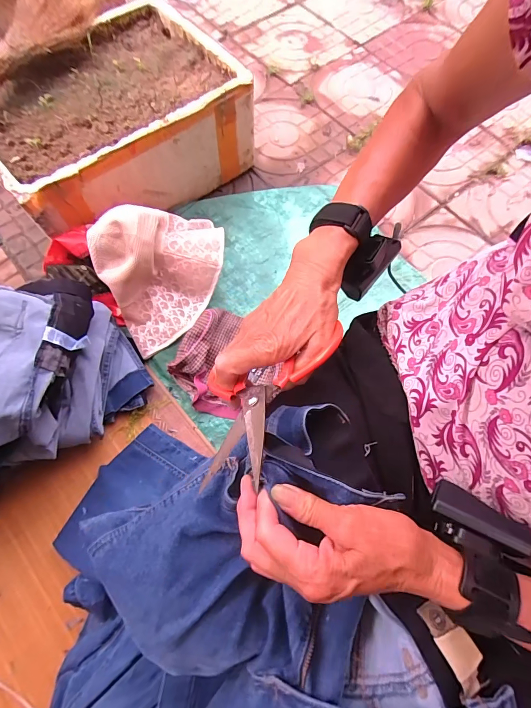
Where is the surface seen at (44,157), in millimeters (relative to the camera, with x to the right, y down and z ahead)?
(-445, -395, 745)

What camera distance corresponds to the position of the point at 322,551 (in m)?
0.223

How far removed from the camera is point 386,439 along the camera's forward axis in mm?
321

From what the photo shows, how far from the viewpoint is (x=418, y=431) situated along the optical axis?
31.1 cm

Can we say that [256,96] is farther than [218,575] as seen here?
Yes

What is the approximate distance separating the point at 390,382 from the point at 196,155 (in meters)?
0.738

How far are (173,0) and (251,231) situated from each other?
101.7 cm

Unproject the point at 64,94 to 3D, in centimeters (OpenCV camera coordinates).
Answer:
(-43.9, -56.6, 81.4)

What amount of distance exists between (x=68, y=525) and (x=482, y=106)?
803mm

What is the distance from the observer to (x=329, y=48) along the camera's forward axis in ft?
3.670

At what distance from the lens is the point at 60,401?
0.629 m

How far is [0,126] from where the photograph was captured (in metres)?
0.792

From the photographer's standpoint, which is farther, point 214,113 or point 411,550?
point 214,113

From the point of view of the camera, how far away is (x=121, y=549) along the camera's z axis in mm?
282

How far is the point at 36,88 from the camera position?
0.832 m

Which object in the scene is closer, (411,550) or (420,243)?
(411,550)

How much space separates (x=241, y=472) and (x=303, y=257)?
0.202 metres

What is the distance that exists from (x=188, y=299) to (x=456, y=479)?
596 mm

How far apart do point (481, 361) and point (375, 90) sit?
3.466 ft

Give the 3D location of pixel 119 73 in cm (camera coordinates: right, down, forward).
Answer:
(-32.9, -63.3, 84.1)

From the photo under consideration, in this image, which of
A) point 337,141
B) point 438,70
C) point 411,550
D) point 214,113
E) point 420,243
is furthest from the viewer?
point 337,141

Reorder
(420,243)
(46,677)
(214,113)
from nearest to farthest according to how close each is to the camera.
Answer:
(46,677) → (214,113) → (420,243)

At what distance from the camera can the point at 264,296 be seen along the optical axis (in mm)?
812
